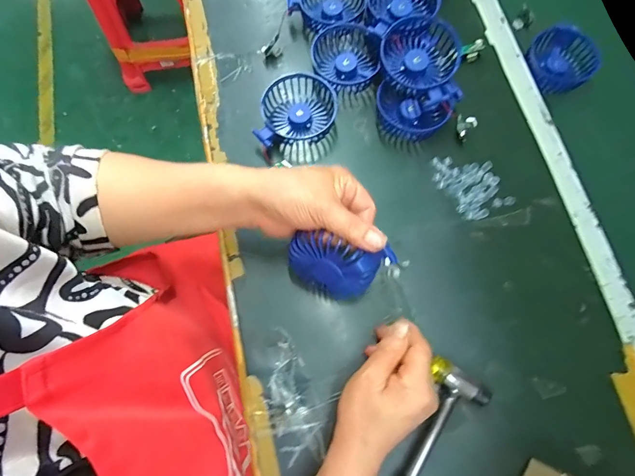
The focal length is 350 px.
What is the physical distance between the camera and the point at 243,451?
364 mm

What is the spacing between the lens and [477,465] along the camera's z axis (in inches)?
13.39

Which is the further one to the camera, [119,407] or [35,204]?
[35,204]

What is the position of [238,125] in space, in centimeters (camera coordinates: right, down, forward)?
(-10.0, -14.2, 44.5)

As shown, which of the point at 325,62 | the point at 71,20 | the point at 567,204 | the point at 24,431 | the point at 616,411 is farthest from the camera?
the point at 71,20

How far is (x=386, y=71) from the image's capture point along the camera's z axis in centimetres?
41.6

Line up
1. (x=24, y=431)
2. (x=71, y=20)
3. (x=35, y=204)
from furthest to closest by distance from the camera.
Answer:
1. (x=71, y=20)
2. (x=35, y=204)
3. (x=24, y=431)

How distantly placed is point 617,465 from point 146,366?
44.2cm

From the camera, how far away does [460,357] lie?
363 millimetres

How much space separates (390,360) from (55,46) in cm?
155.7

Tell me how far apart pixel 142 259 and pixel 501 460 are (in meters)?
0.455

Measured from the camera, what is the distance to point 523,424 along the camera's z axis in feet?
1.138

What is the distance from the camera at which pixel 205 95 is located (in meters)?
0.454

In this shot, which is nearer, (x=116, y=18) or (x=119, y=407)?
(x=119, y=407)

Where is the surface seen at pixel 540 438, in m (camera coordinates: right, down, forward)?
(0.221, 0.199, 0.348)

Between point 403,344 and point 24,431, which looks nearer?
point 24,431

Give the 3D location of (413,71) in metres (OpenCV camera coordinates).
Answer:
(0.112, -0.196, 0.411)

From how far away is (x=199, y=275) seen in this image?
46.6 centimetres

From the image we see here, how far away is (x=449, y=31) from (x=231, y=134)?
0.283 meters

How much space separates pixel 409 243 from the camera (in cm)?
39.5

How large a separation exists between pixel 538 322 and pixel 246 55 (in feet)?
1.573

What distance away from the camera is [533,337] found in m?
0.372

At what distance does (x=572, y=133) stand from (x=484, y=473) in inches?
27.22
